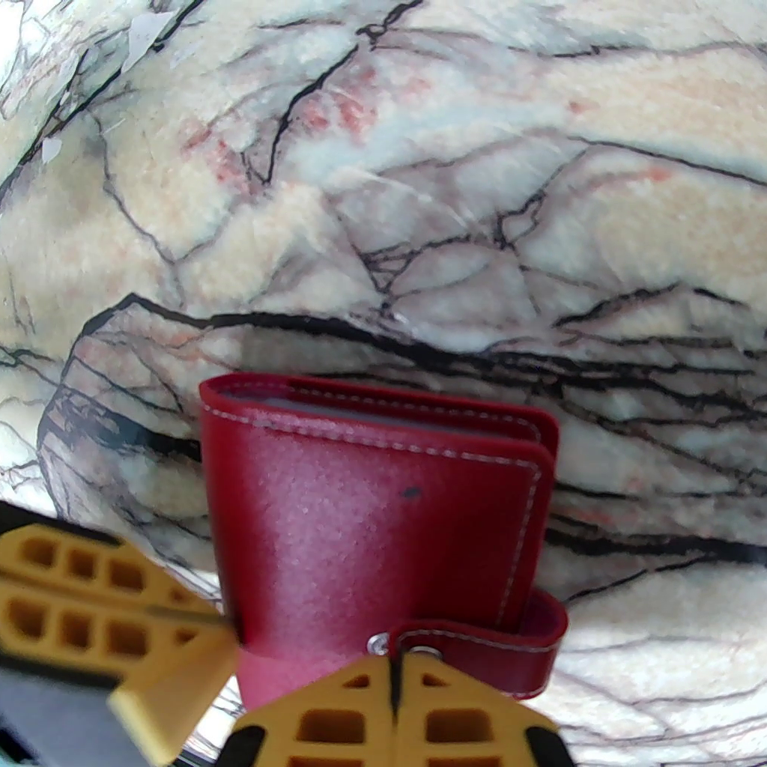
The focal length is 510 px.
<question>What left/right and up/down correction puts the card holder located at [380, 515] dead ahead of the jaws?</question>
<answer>0.2 inches to the left and 0.9 inches up to line up with the card holder.</answer>
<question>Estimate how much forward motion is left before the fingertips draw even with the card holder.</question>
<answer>About 0.4 inches along the axis.</answer>
